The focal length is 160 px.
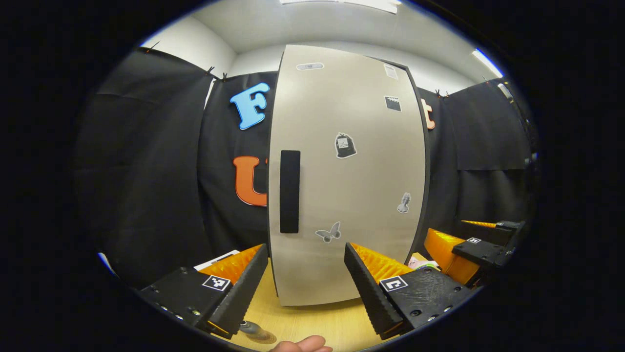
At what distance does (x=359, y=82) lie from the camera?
11.12 inches

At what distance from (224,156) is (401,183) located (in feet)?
2.714

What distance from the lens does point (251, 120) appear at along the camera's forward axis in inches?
30.54

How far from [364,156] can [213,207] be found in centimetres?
84.3

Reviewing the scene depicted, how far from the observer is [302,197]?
294mm

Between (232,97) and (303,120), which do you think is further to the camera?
(232,97)

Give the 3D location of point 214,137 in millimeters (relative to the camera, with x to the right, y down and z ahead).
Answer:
(-556, -267, 752)

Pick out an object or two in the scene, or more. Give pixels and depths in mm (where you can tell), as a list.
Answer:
- small dark bottle (250, 329)
- light wooden worktop (312, 322)
- long black handle (289, 192): 287 mm
- cabinet door (346, 181): 292 mm

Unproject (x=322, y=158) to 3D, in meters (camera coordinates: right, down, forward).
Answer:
(0.021, -0.043, 0.291)

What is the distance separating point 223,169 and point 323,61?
2.438ft

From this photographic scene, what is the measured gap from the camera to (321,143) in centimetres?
28.9

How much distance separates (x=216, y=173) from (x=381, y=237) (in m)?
0.833

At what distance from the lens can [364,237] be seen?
29.8 cm

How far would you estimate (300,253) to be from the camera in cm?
30.0

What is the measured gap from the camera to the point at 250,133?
2.533ft

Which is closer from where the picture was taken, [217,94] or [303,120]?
[303,120]

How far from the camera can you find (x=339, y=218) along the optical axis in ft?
0.971
